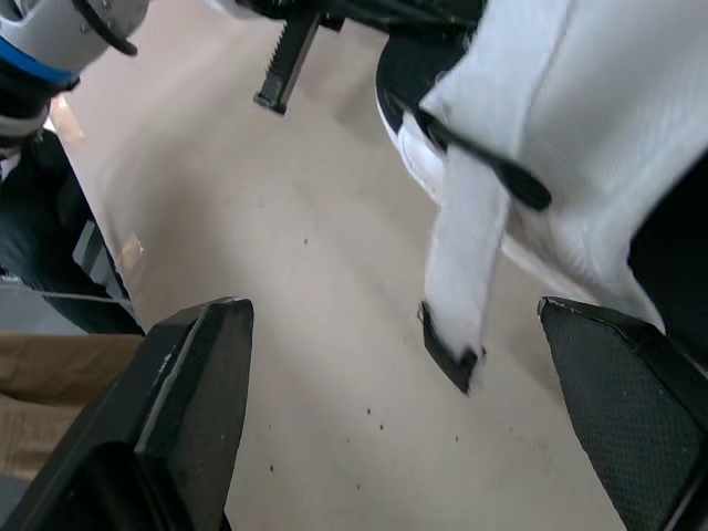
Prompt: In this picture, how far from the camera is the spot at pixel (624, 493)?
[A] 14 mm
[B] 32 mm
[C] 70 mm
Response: C

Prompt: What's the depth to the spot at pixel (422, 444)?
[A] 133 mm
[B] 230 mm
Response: A

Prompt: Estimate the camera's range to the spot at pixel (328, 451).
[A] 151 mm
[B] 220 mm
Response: A

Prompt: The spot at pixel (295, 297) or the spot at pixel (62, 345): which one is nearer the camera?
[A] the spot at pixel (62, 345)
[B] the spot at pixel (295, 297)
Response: B

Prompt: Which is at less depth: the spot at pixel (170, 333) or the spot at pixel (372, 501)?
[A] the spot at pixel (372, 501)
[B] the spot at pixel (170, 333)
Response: B

